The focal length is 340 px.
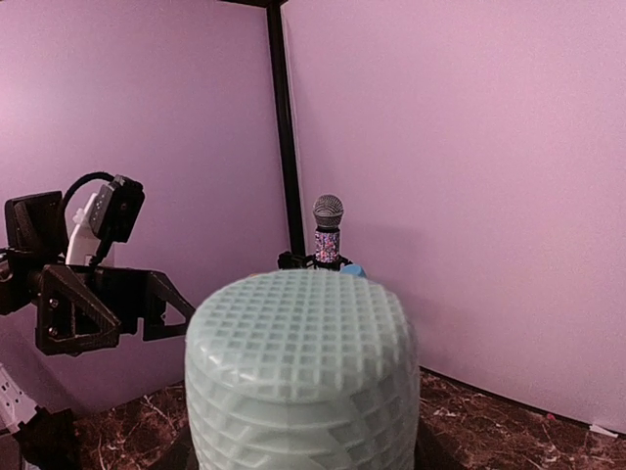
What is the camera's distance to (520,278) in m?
0.508

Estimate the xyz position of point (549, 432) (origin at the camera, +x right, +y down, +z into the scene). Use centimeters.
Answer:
(43.9, 35.1, 41.6)

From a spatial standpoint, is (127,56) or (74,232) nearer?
(74,232)

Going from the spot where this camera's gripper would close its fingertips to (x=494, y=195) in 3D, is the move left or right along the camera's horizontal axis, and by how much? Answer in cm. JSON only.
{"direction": "right", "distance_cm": 33.4}

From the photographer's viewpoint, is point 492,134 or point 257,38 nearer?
point 492,134

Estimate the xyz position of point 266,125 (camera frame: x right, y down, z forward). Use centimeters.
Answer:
(-10.1, -29.7, 87.2)

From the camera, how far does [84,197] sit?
1.964ft

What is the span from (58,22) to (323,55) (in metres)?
0.634

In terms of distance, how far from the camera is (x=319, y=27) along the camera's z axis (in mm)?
727

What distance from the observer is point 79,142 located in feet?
1.887

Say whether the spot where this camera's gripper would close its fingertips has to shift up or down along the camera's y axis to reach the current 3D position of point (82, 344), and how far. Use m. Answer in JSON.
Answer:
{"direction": "down", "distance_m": 0.021}

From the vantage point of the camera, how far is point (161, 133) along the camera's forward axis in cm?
69.3

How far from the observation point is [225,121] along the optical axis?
0.792 meters

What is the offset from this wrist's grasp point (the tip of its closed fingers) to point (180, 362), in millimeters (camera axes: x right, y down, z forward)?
(-313, 269, 677)

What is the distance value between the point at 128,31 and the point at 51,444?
845 millimetres

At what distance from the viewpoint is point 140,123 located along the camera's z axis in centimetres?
65.7

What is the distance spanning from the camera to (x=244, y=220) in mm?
863

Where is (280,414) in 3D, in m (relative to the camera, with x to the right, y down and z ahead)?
(-0.004, 0.027, 0.045)

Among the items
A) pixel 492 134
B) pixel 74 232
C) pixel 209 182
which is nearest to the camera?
pixel 74 232

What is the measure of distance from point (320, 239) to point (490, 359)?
428 mm

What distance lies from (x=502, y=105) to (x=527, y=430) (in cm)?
57.4

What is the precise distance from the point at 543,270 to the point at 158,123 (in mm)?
831

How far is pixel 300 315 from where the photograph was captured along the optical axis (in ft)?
0.204

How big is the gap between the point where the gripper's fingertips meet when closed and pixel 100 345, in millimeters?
161

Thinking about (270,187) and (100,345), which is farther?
(270,187)

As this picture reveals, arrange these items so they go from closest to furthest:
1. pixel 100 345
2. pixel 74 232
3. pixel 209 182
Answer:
pixel 100 345 → pixel 74 232 → pixel 209 182

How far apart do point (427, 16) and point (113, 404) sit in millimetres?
1095
